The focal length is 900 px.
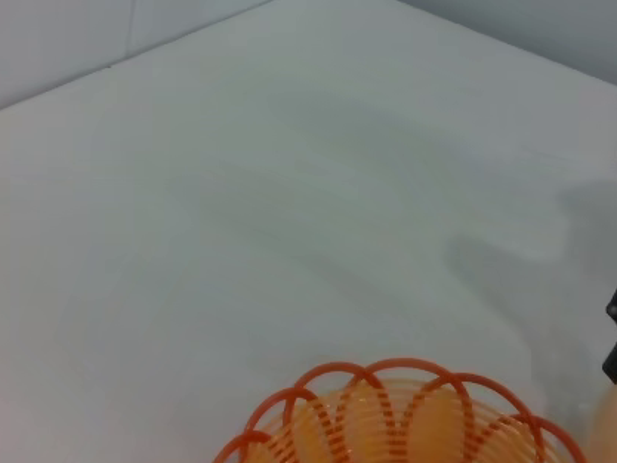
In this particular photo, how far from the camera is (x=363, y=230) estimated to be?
54.2 cm

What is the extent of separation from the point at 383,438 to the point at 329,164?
0.281 metres

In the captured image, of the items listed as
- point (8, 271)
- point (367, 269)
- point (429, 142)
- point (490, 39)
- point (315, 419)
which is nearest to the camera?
point (315, 419)

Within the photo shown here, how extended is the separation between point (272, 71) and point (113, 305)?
326 mm

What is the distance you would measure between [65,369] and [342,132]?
0.318m

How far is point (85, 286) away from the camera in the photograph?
16.93 inches

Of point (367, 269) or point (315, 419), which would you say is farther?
point (367, 269)

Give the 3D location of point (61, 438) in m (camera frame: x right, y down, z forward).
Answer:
(-0.096, 0.081, 0.351)

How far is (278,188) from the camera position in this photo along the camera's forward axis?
554mm

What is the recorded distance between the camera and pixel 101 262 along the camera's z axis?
448mm

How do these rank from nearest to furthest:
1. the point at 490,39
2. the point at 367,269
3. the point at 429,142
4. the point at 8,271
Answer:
the point at 8,271
the point at 367,269
the point at 429,142
the point at 490,39

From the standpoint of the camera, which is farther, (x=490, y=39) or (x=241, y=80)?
(x=490, y=39)

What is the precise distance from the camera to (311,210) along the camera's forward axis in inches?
21.38

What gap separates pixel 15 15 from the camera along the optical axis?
51.7 cm

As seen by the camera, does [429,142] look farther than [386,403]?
Yes

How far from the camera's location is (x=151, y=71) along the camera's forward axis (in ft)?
2.108

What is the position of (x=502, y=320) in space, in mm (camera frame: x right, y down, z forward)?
(107, 49, 502)

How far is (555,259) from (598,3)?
41.8 centimetres

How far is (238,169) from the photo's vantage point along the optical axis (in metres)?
0.562

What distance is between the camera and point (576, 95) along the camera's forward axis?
2.753 ft

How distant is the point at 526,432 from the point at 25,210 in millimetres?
272

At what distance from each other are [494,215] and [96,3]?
29.5cm

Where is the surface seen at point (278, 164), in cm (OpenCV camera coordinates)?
(-1.9, -4.3, 57.9)
